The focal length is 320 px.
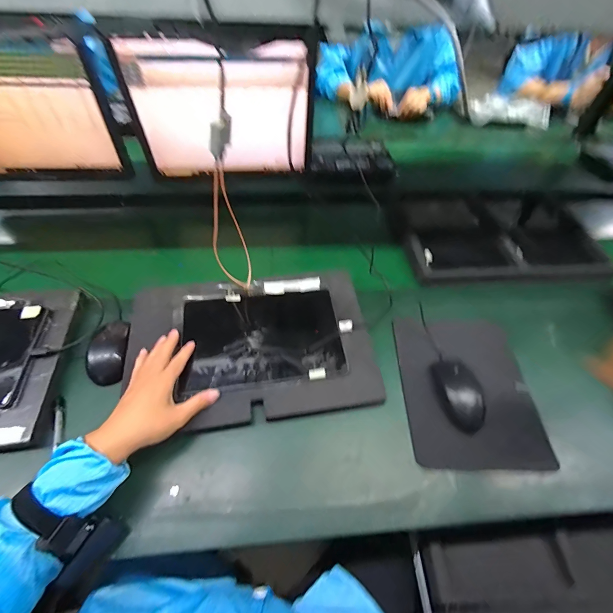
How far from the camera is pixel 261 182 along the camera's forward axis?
0.793 m

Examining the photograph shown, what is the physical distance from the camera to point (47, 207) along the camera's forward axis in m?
0.747

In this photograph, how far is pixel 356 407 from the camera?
1.586 ft

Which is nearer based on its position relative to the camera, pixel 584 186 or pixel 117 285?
pixel 117 285

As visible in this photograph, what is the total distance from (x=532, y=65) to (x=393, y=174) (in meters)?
0.956

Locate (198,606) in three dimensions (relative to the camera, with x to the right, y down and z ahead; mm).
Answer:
(-136, 378, 408)

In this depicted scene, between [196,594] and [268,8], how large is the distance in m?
0.682

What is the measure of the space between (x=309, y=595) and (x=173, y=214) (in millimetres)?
838

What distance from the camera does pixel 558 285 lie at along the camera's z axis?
64.9 centimetres

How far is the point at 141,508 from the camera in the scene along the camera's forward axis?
407 mm

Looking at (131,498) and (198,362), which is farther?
(198,362)

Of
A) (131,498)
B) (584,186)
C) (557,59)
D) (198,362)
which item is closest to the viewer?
(131,498)

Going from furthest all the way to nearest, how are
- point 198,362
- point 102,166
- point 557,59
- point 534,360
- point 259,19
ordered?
point 557,59 > point 102,166 > point 534,360 > point 198,362 > point 259,19

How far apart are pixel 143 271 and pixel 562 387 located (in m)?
0.803

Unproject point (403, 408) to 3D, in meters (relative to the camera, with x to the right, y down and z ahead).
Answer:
(0.147, 0.155, 0.492)

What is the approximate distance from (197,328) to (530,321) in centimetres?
62.0

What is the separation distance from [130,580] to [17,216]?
77.0 cm

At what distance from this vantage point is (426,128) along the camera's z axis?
1076mm

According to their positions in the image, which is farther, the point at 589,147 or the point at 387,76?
the point at 387,76

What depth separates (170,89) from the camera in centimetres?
61.5

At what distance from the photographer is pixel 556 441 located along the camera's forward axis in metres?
0.529

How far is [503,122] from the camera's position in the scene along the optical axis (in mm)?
1148

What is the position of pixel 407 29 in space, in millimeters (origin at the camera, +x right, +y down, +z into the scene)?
(355, -968, 1135)
